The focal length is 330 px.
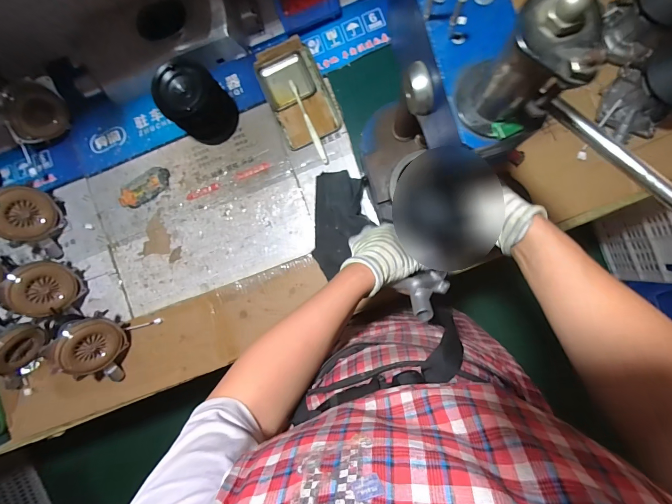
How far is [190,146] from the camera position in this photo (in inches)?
26.71

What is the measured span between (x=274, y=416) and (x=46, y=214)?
64.4 cm

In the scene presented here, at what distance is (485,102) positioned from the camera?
0.25 metres

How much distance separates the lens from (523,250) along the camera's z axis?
1.122ft

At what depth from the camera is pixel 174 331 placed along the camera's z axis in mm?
662

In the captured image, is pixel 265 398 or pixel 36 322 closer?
pixel 265 398

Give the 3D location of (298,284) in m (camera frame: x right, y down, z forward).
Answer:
(-0.076, 0.065, 0.651)

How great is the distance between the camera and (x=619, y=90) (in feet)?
1.93

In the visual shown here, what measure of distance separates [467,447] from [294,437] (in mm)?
110

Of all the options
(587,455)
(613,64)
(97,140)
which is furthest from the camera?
(97,140)

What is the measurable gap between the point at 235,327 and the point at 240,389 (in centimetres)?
35.7

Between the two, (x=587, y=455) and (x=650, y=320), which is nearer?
(x=587, y=455)

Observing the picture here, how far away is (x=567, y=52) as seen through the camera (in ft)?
0.55

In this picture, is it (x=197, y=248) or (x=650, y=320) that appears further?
(x=197, y=248)

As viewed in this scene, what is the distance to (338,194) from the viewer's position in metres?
0.65

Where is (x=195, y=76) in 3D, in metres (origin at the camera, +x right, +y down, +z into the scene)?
(-0.239, -0.297, 0.557)

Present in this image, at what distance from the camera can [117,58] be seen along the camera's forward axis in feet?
2.03

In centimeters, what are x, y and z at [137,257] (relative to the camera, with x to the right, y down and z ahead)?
(-41.5, 1.2, 68.3)

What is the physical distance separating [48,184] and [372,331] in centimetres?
73.2

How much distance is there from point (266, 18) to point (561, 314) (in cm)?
73.9

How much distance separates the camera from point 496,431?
0.20m

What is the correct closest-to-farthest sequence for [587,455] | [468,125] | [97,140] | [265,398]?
[587,455] → [468,125] → [265,398] → [97,140]

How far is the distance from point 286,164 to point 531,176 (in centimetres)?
47.5
